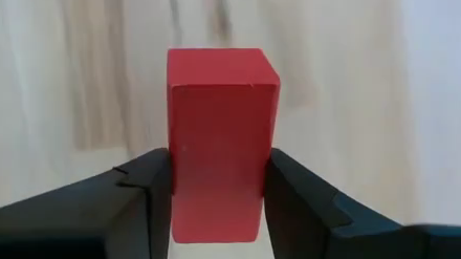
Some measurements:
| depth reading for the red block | 9 centimetres |
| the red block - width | 3 centimetres |
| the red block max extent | 6 centimetres |
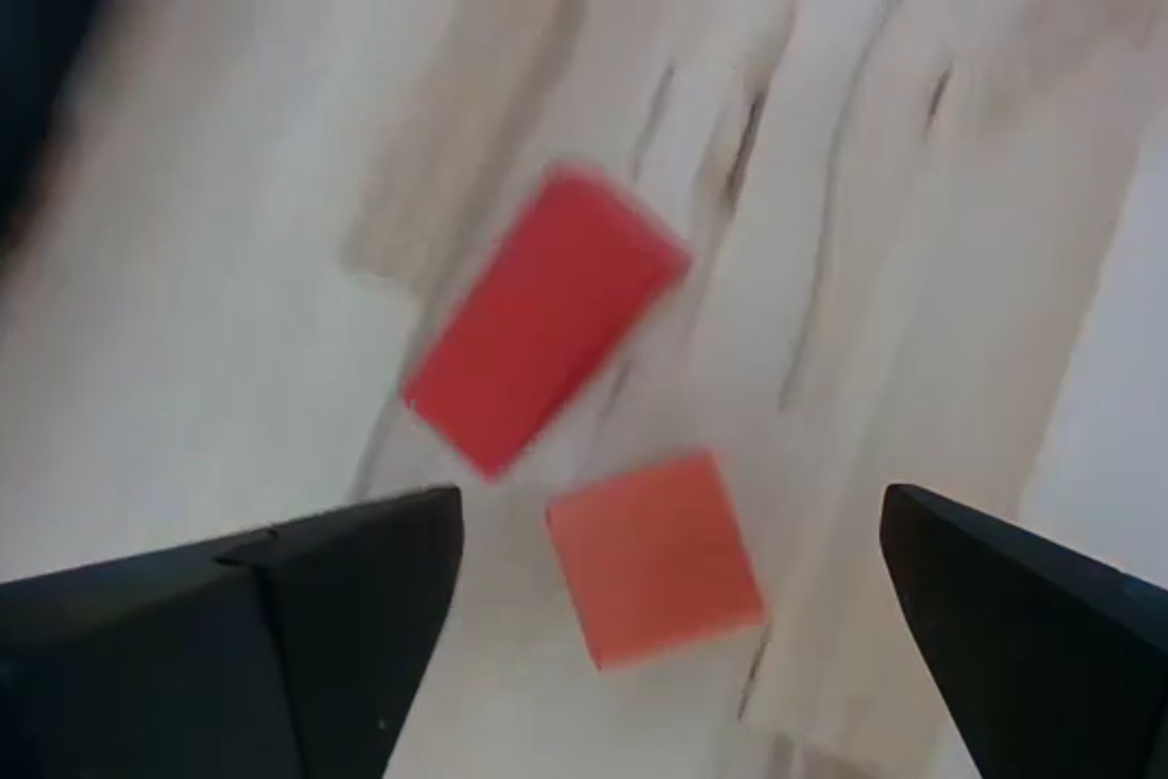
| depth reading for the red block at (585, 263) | 13 centimetres |
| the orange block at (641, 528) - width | 3 centimetres |
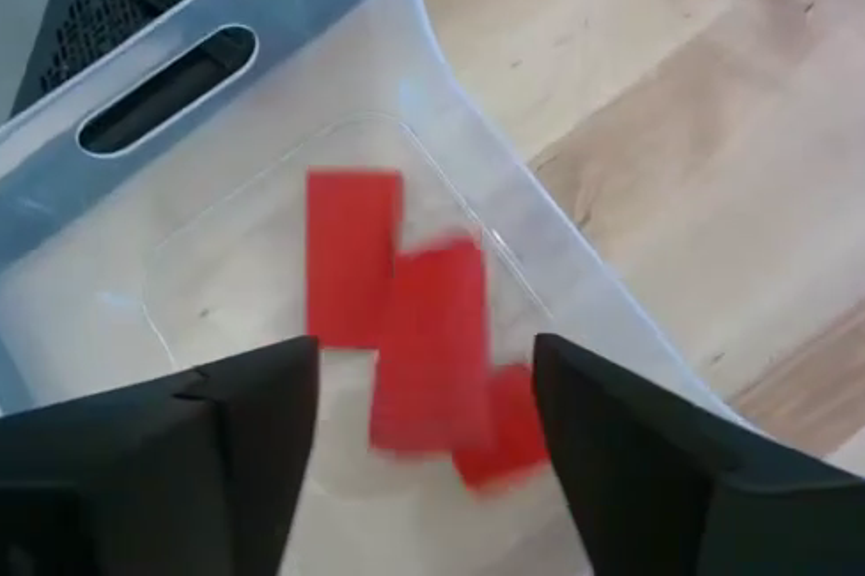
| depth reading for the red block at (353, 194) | 20 centimetres |
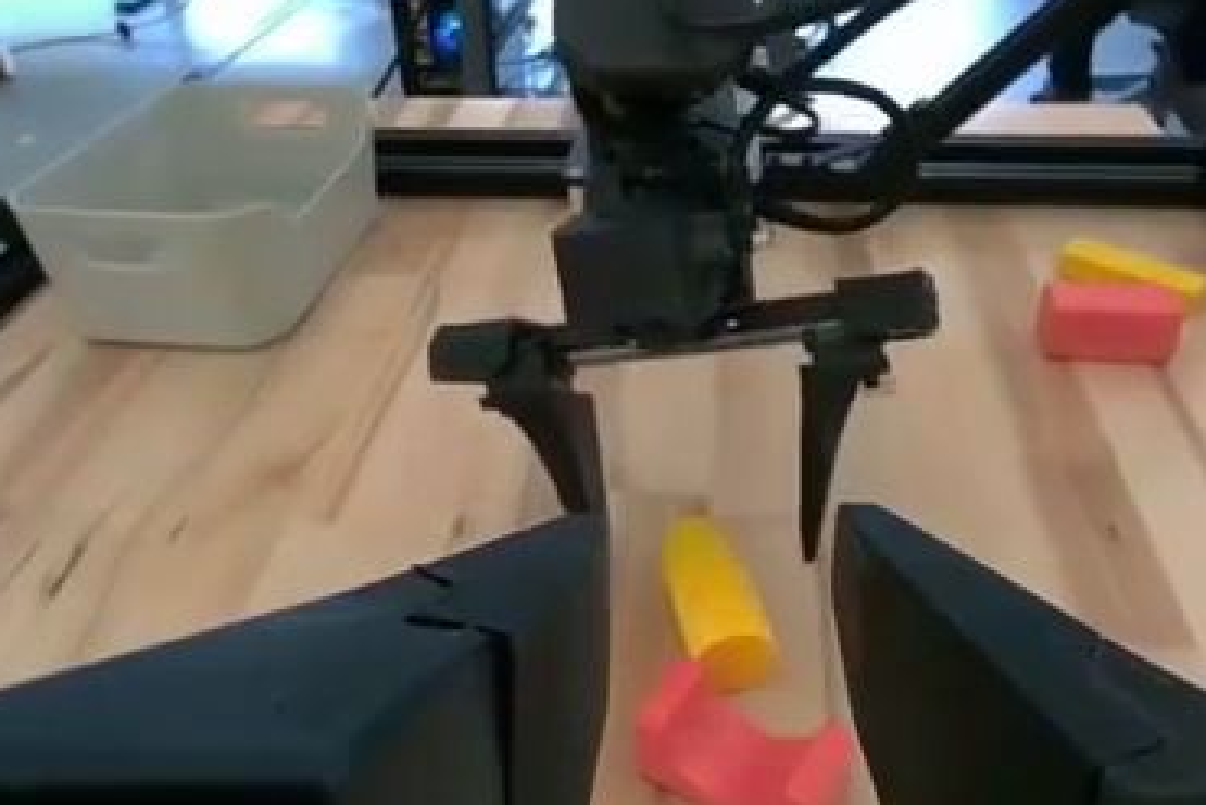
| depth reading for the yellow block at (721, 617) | 37 centimetres |
